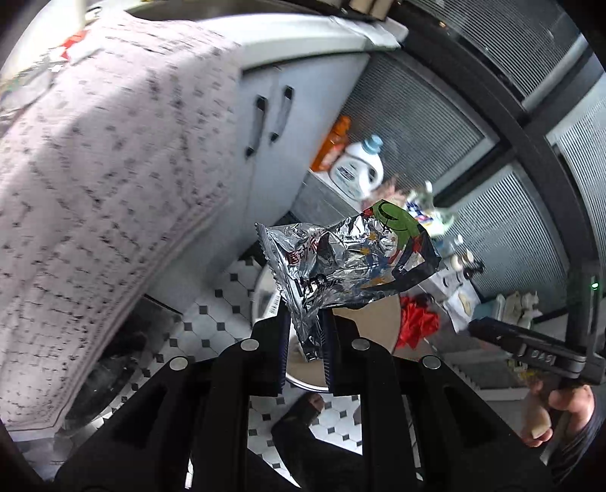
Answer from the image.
- From where this photo was taken, how far away is the surface at (241,349)? [inches]
- Maybe 2.9 inches.
- From where this photo was taken, how far away is the surface at (239,207)? [inches]
- Maybe 20.6 inches.
- From where this photo was taken, how far away is the crumpled silver foil snack wrapper at (341,265)? [inches]
- Maybe 4.6 inches.
